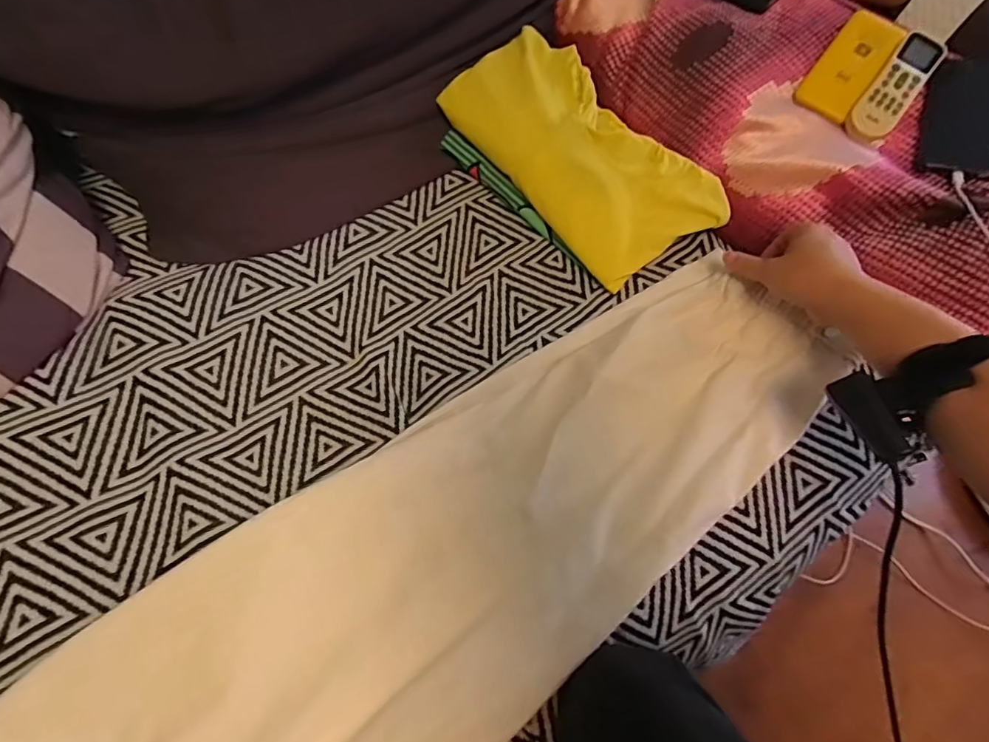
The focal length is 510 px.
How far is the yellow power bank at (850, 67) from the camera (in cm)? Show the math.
Opposite edges: (884, 18), (815, 112)
Physical span: about 14.2 cm
Span in pixels = sqrt((884 - 815)^2 + (112 - 18)^2) = 117 px
Depth = focal length * physical span / span in pixels = 510 * 14.2 / 117 = 61.9 cm
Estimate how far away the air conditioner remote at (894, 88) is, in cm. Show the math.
Opposite edges: (933, 39), (857, 139)
Physical span: about 14.8 cm
Span in pixels = sqrt((933 - 857)^2 + (139 - 39)^2) = 126 px
Depth = focal length * physical span / span in pixels = 510 * 14.8 / 126 = 59.9 cm
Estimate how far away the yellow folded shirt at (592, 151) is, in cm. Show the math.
Opposite edges: (480, 60), (673, 243)
Physical span: about 33.2 cm
Span in pixels = sqrt((673 - 480)^2 + (243 - 60)^2) = 266 px
Depth = focal length * physical span / span in pixels = 510 * 33.2 / 266 = 63.7 cm
